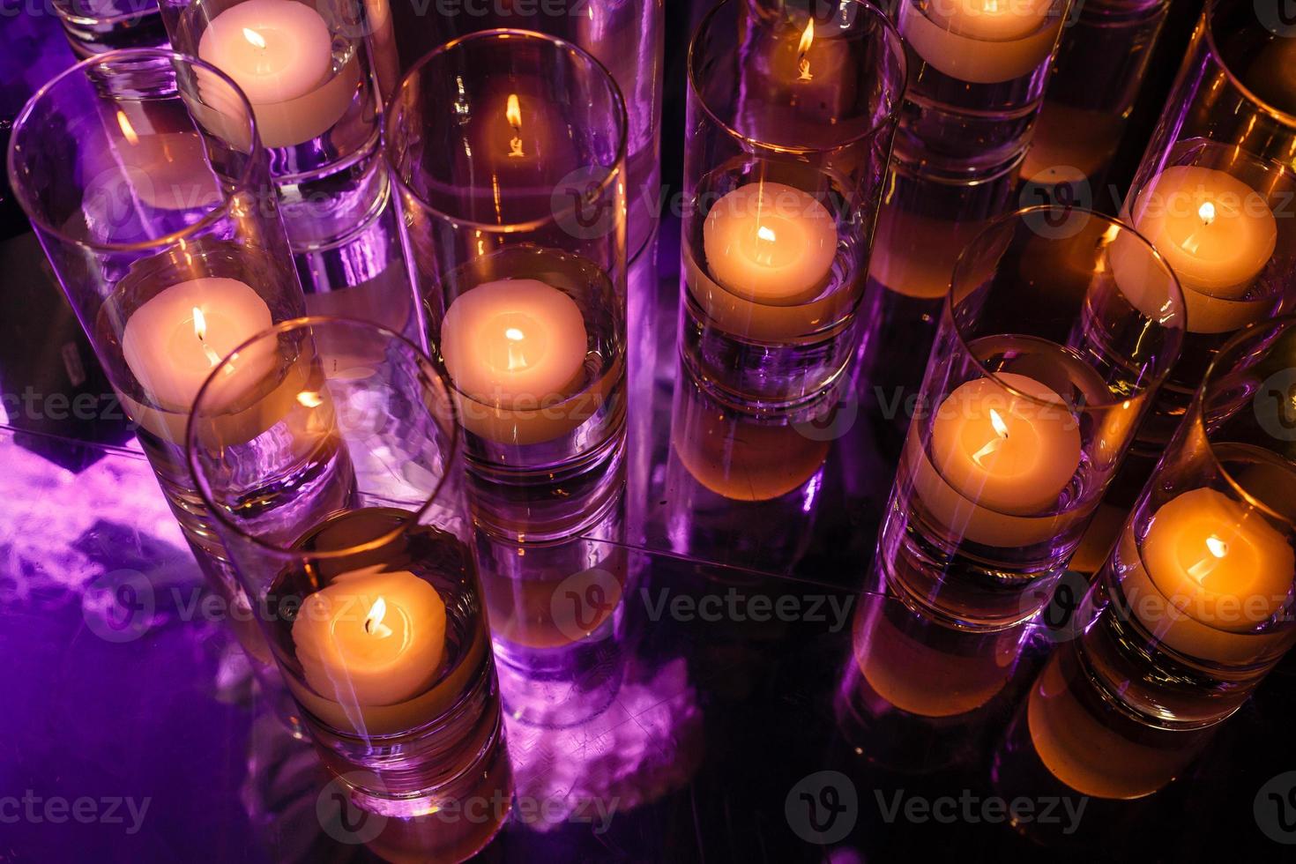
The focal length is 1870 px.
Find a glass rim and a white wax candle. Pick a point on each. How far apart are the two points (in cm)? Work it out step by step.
Glass rim: at (306, 325), depth ≈ 63.5 cm
White wax candle: at (1199, 246), depth ≈ 75.5 cm
Difference in the image plane ≈ 34.0 cm
Depth difference = 75.5 − 63.5 = 12.0 cm
Total distance = √(difference in the image plane² + depth difference²) = √(34.0² + 12.0²) = 36.1 cm
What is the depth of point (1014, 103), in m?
0.835
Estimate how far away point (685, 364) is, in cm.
80.1
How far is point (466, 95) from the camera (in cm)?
73.8
